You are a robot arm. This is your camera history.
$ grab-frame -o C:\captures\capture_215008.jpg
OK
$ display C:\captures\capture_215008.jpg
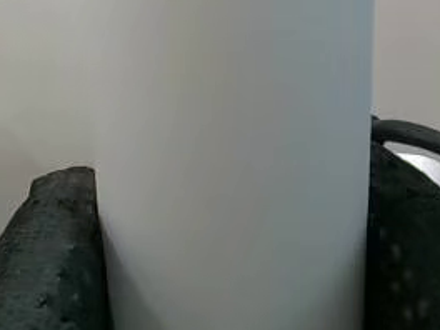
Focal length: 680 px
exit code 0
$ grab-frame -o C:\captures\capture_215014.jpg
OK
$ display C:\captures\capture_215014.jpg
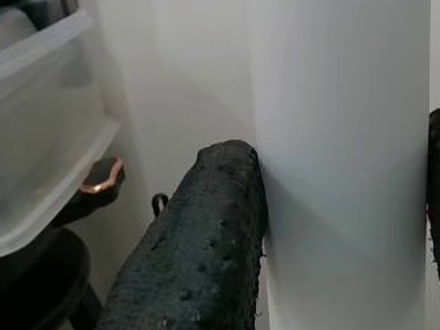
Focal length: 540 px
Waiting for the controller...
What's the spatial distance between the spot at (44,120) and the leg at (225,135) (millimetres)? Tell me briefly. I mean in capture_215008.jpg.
The distance is about 811 mm.
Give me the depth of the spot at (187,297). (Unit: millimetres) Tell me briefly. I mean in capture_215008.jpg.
It's 72 mm away.
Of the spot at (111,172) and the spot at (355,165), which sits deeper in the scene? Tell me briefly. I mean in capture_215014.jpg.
The spot at (111,172) lies farther out.
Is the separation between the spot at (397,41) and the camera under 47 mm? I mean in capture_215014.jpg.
no
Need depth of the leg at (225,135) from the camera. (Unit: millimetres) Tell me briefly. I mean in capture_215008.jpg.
67 mm from the camera.
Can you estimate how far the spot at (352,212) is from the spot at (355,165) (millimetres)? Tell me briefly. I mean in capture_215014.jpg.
Around 8 mm.
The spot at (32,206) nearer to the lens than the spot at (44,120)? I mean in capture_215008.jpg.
yes
